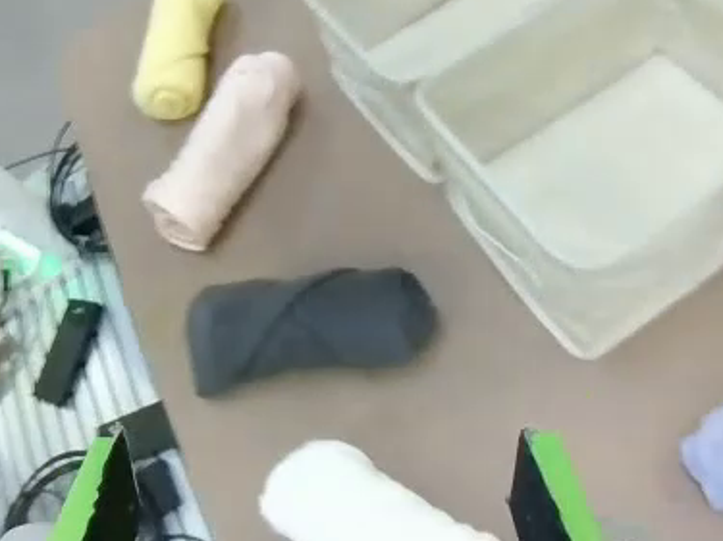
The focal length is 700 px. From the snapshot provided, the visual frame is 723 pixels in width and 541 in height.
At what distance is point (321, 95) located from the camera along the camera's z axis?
2.504 ft

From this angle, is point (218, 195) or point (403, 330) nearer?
point (403, 330)

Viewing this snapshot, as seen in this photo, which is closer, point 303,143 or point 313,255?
point 313,255

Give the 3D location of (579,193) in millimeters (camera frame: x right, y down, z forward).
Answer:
(196, -68, 605)

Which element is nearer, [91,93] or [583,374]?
[583,374]

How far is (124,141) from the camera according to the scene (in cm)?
83.8

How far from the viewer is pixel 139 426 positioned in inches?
31.18

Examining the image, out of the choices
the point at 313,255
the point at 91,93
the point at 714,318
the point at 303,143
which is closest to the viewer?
the point at 714,318

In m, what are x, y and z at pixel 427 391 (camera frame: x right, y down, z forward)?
(0.055, 0.100, 0.572)

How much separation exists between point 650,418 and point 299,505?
275mm

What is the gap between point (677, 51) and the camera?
0.61 metres

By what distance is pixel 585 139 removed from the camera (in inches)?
24.73

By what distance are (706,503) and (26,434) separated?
32.12 inches

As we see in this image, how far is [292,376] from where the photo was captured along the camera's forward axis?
616 mm

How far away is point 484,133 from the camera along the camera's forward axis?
2.009ft

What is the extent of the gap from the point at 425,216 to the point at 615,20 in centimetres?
25.6

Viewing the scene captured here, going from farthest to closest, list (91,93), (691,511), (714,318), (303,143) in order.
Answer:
(91,93), (303,143), (714,318), (691,511)

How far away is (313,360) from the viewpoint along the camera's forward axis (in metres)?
0.57

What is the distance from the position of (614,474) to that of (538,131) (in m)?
0.32

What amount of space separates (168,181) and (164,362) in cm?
17.8

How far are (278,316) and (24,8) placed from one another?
10.356ft

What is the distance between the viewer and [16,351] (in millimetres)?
929

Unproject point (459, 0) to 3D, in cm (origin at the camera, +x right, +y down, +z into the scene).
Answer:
(11.6, -30.9, 76.0)
